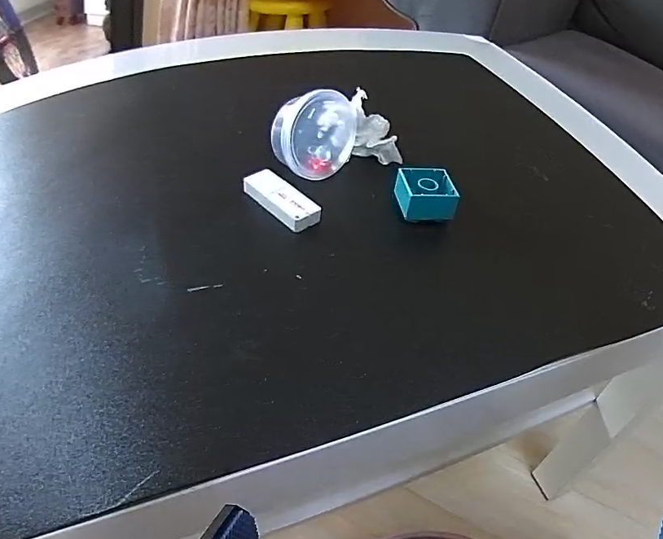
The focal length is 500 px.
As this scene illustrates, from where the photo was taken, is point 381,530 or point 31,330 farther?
point 381,530

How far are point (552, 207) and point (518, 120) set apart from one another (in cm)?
15.3

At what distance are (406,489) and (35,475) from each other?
0.551 m

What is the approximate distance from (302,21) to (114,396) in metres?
1.426

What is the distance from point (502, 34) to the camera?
71.7cm

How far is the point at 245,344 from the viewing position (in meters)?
0.233

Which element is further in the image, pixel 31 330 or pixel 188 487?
pixel 31 330

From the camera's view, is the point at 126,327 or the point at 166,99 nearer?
the point at 126,327

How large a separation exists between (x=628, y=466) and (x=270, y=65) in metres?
0.767

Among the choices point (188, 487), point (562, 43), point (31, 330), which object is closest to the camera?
point (188, 487)

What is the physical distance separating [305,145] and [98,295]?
152 millimetres

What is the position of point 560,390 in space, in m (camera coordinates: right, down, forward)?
(0.129, 0.067, 0.257)

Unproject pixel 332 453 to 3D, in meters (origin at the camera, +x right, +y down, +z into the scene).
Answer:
(-0.001, 0.077, 0.202)

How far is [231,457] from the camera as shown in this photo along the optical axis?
7.48 inches

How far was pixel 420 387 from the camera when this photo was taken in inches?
8.67

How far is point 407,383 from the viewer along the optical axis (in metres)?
0.221

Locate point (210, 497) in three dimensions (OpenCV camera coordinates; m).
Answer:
(-0.054, 0.089, 0.187)

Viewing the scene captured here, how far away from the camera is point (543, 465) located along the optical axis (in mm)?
614

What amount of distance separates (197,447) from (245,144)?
24.0 centimetres

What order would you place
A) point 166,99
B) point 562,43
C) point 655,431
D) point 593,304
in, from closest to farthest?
point 593,304 → point 166,99 → point 655,431 → point 562,43

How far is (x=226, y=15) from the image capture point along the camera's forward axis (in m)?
1.319

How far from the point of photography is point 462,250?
0.966ft

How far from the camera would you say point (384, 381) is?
0.221 m
